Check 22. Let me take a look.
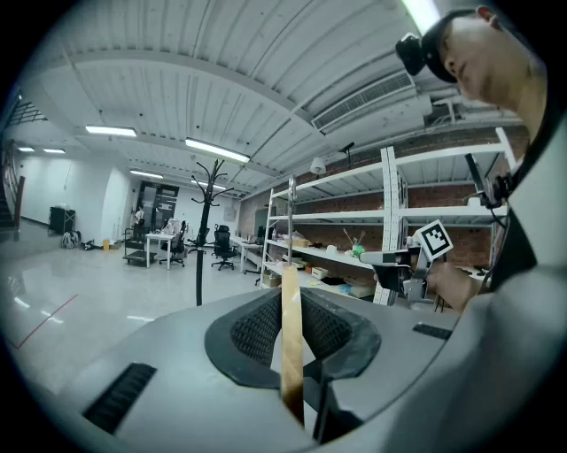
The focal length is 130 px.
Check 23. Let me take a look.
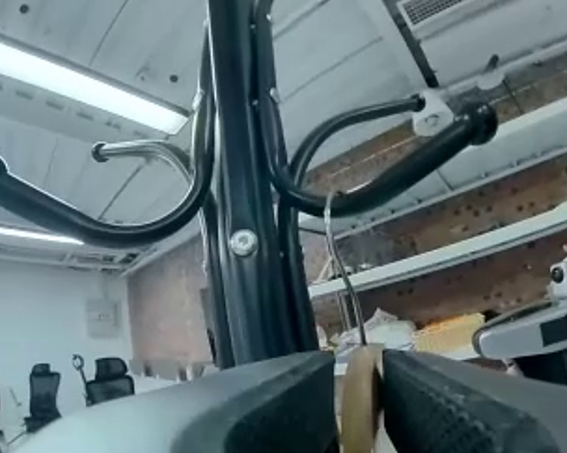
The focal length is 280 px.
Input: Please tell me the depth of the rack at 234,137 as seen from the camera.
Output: About 0.15 m from the camera.
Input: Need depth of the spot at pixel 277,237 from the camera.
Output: It's about 0.15 m away.
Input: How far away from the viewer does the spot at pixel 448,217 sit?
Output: I'd say 1.61 m.
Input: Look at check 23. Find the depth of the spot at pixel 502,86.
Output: Roughly 1.43 m from the viewpoint.
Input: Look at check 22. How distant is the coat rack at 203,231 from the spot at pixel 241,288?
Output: It comes to 1.90 m.
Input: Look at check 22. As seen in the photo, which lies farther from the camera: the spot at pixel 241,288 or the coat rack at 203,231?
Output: the spot at pixel 241,288
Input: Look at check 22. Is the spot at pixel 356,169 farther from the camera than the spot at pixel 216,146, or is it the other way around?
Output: The more distant is the spot at pixel 216,146.
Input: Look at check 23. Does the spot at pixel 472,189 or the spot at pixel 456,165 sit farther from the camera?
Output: The spot at pixel 472,189, I'd say.
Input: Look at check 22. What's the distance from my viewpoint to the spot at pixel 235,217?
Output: I'd estimate 6.33 m.
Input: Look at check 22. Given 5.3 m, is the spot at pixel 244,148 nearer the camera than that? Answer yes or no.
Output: yes
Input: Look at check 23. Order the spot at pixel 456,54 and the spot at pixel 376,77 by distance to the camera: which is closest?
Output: The spot at pixel 456,54.
